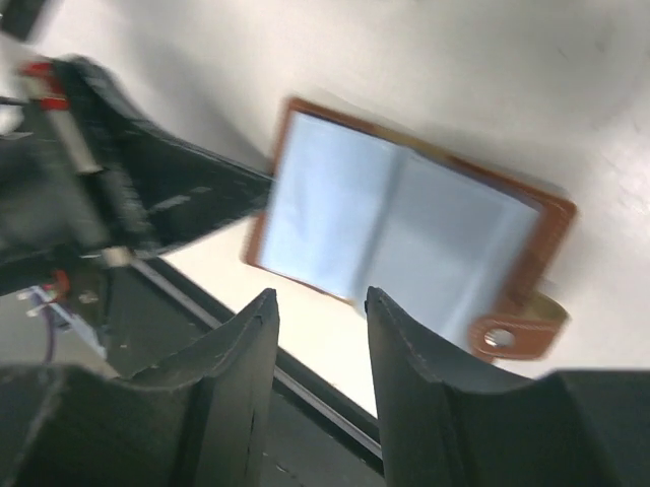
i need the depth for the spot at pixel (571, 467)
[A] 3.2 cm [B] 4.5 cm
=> A
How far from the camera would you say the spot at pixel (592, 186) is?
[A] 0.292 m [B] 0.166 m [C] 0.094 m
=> B
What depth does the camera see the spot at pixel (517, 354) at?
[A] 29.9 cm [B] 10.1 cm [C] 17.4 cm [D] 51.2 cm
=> C
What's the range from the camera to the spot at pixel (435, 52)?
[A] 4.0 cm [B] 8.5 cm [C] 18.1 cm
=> C
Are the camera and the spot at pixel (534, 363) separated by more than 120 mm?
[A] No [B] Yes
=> B
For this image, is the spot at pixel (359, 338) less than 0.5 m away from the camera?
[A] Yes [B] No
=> A
